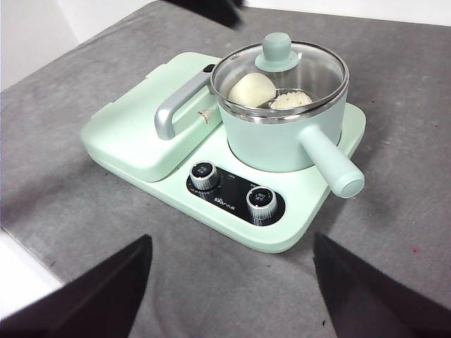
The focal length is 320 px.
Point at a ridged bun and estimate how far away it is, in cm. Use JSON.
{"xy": [292, 100], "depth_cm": 38.6}
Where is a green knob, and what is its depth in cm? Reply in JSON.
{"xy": [275, 51], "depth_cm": 34.4}
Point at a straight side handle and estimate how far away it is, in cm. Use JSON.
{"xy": [332, 163], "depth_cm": 30.6}
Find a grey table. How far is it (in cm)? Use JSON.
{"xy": [394, 232], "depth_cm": 37.4}
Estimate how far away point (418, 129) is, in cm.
47.6
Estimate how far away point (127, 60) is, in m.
0.78
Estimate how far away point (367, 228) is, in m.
0.38
